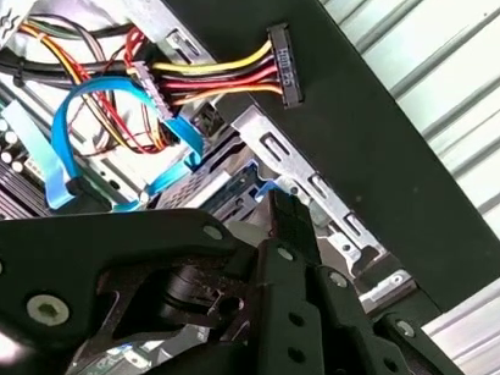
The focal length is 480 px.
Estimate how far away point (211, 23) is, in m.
0.152
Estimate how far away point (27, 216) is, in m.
0.358
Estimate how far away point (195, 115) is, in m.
0.307
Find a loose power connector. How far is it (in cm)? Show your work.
Location: (279, 65)
Endpoints: (276, 24), (294, 107)
Size in the image = sqrt((294 - 276)**2 + (107 - 24)**2) = 85 px
Real size ~ 2.4 cm
Distance from the camera = focal length * real size / size in the image = 480 * 2.4 / 85 = 13.6 cm
